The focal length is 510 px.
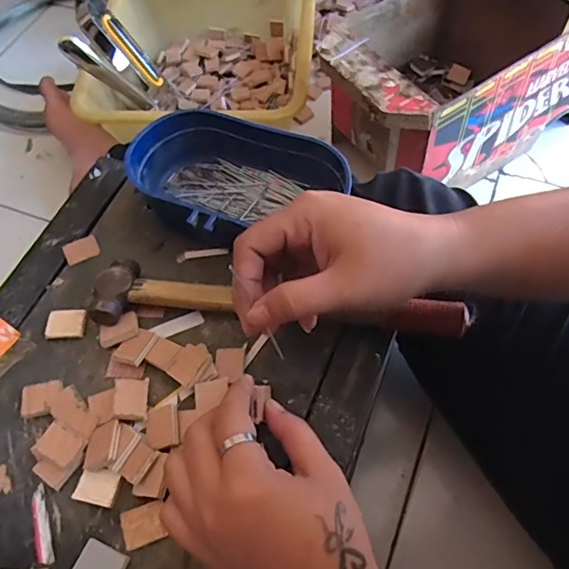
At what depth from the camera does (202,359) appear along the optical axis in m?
0.311

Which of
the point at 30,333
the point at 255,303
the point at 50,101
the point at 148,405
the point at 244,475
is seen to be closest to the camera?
the point at 244,475

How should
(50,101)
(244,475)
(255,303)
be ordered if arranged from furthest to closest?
(50,101) → (255,303) → (244,475)

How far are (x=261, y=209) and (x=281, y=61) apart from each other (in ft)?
1.395

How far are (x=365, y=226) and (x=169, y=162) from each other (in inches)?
9.20

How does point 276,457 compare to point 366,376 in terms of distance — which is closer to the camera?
point 276,457

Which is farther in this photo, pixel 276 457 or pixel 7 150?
pixel 7 150

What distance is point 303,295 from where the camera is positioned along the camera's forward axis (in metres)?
0.241

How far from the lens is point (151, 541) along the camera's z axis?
27.6 centimetres

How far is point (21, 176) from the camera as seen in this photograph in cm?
70.4

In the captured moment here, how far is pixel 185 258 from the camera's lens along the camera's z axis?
0.369m

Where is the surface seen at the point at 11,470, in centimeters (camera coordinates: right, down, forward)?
(-16.2, 11.0, 30.4)

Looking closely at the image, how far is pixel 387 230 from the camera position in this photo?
0.240 metres

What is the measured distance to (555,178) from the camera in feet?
2.063

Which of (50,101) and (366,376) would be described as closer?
(366,376)

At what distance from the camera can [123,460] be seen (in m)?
0.287

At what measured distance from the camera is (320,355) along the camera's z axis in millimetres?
323

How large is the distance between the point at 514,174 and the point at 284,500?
0.554 metres

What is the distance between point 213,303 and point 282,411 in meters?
0.085

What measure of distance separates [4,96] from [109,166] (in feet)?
1.616

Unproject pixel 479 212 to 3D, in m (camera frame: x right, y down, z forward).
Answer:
(0.104, -0.039, 0.267)

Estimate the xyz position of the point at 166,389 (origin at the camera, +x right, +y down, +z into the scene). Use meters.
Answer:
(-0.074, 0.066, 0.320)

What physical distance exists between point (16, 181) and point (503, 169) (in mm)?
647
